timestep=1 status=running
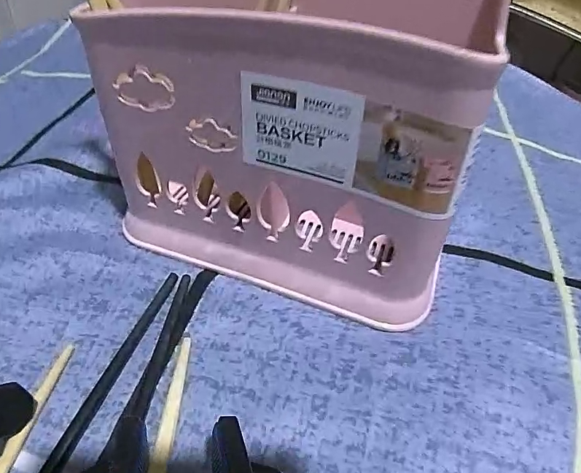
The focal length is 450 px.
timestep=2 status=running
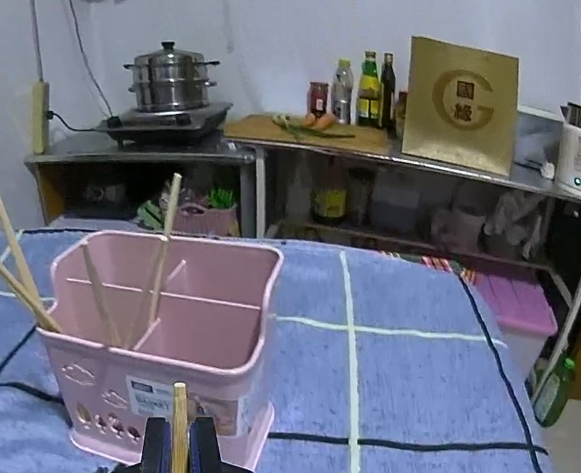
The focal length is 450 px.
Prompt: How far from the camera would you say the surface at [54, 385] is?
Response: Roughly 34.0 centimetres.

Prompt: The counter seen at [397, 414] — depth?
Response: Roughly 34.9 centimetres.

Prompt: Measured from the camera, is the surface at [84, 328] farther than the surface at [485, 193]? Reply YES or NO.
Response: NO.

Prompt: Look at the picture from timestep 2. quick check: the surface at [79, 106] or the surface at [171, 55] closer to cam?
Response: The surface at [171, 55].

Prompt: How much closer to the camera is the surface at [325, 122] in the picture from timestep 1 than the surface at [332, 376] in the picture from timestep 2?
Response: 25.5 centimetres.

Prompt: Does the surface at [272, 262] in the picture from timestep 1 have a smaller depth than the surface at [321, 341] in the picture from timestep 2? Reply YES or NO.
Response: YES.

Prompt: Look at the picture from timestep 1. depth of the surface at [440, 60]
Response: Roughly 10.8 centimetres.

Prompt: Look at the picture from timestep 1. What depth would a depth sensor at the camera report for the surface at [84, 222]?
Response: Roughly 20.7 centimetres.

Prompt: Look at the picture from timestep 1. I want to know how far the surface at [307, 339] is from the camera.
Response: Roughly 16.5 centimetres.

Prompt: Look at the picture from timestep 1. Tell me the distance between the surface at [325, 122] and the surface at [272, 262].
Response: Roughly 6.9 centimetres.

